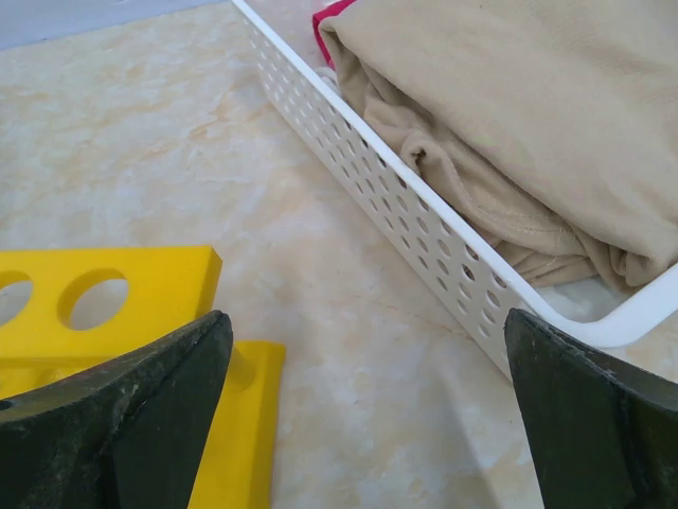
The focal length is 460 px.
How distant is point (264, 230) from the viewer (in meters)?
0.275

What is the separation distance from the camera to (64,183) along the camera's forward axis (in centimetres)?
31.7

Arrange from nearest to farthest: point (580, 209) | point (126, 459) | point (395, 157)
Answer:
1. point (126, 459)
2. point (580, 209)
3. point (395, 157)

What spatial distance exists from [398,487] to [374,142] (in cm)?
14.3

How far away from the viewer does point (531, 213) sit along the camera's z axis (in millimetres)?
167

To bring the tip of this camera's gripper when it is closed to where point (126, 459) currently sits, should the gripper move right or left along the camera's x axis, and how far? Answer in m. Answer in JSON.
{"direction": "left", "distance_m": 0.050}

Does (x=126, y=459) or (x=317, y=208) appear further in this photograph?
(x=317, y=208)

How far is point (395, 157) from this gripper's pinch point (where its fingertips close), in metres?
0.068

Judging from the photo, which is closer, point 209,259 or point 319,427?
point 209,259

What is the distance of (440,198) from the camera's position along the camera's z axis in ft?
0.546

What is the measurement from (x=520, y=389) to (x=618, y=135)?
106 mm

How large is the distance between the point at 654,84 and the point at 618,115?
0.073 feet

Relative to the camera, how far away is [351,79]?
213 mm

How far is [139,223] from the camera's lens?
29.0 cm

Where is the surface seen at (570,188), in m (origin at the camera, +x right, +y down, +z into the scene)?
(0.082, -0.024, 0.156)

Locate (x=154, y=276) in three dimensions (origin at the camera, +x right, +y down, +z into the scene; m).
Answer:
(-0.059, 0.007, 0.152)

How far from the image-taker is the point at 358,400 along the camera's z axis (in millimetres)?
212

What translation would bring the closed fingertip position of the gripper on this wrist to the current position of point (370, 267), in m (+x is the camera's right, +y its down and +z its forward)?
(0.008, -0.014, 0.103)

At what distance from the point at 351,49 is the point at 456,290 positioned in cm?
11.3

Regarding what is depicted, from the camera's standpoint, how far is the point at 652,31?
176mm

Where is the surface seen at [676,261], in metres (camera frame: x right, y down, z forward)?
(0.116, 0.002, 0.147)

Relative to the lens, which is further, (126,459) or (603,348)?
(603,348)

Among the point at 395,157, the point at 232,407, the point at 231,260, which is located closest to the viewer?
the point at 395,157

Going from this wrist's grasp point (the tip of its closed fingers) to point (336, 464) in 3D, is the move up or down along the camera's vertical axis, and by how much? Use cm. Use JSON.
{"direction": "down", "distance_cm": 6.9}

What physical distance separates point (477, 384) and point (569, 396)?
11.5cm

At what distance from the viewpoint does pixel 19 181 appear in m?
0.324

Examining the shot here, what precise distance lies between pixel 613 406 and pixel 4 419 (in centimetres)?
9.8
